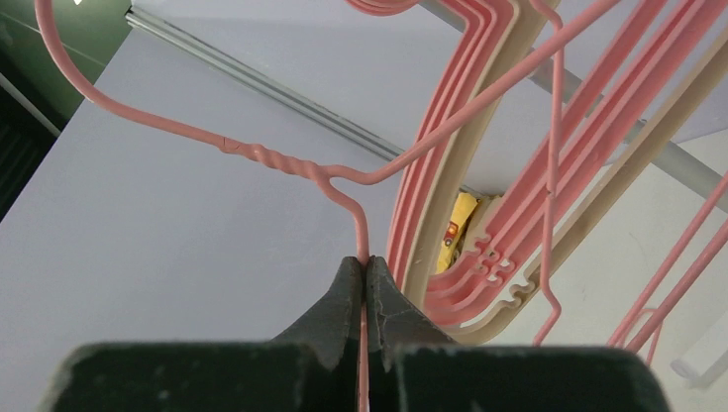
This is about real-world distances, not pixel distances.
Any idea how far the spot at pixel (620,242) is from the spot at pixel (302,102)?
27.3 inches

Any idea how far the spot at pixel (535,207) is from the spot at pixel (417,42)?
18.7 inches

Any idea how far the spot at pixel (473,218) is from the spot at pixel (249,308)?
21.7 inches

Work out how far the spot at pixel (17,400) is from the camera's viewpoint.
29.7 inches

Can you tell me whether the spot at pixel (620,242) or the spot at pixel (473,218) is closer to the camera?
The spot at pixel (620,242)

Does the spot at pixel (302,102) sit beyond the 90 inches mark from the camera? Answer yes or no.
No

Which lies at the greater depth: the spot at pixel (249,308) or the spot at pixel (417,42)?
The spot at pixel (249,308)

